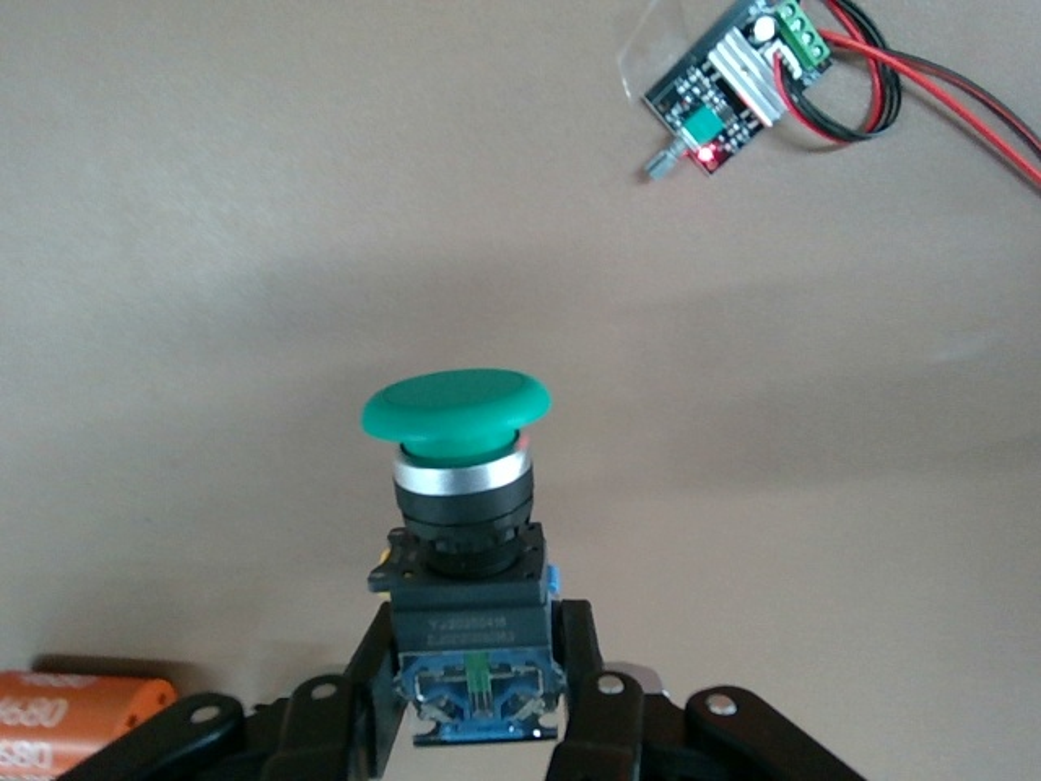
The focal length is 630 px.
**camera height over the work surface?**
23.5 cm

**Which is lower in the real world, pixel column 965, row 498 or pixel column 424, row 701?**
Pixel column 965, row 498

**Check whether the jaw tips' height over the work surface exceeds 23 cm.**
No

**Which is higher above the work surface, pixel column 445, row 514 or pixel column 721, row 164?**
Pixel column 445, row 514

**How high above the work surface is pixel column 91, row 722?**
3.1 cm

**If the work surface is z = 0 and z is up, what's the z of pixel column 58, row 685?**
1.8 cm

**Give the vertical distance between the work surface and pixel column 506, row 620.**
13.0 cm

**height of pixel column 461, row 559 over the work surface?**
12.8 cm

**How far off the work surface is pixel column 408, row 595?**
13.1 cm

